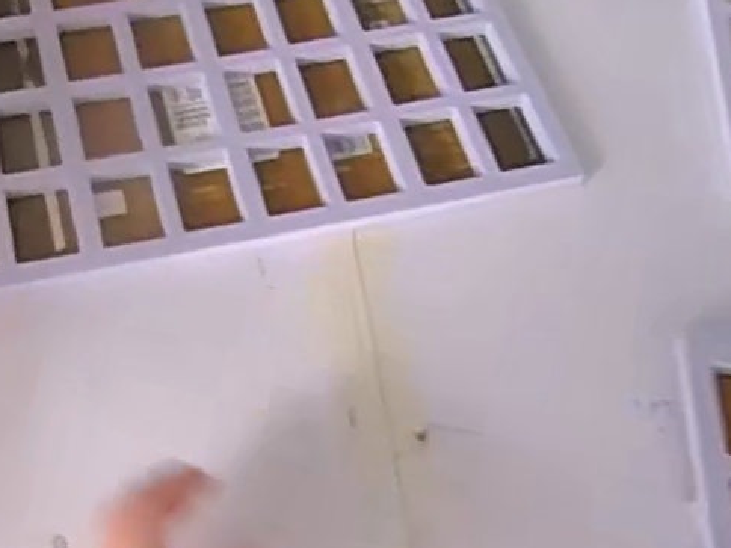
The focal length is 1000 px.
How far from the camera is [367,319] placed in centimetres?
60.3

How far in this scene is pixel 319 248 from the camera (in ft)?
2.019

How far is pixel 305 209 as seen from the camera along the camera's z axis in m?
0.626

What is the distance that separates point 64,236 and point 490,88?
303 mm

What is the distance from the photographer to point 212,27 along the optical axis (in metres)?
0.675

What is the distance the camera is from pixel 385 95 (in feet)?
2.196

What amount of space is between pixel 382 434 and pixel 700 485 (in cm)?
16.6

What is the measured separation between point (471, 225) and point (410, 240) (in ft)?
0.128

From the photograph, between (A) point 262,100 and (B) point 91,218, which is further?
(A) point 262,100

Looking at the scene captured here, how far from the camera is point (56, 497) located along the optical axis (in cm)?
52.1

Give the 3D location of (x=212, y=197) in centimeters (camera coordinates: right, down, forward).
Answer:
(-9.7, -4.9, 62.1)

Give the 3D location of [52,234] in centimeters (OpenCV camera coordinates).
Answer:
(-19.3, -2.4, 59.2)

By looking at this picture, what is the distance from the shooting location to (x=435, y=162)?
0.663m

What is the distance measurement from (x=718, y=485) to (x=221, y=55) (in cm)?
39.5

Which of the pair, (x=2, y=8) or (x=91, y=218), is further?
(x=2, y=8)

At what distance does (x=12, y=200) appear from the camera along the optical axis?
0.594 metres

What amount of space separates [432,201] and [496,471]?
16.9 centimetres

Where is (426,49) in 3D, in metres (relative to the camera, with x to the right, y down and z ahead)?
(0.040, -0.154, 0.693)

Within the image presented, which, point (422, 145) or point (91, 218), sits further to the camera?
point (422, 145)

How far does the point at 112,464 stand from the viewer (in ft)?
1.752

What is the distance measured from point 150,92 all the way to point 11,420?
239mm
